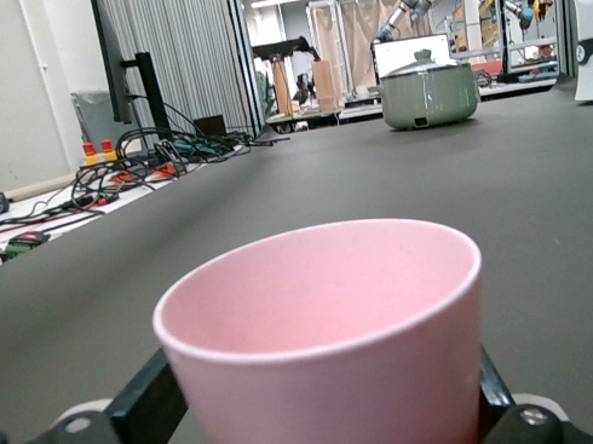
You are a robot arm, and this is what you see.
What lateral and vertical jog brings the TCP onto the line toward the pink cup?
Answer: 0.9 cm to the right / 3.5 cm up
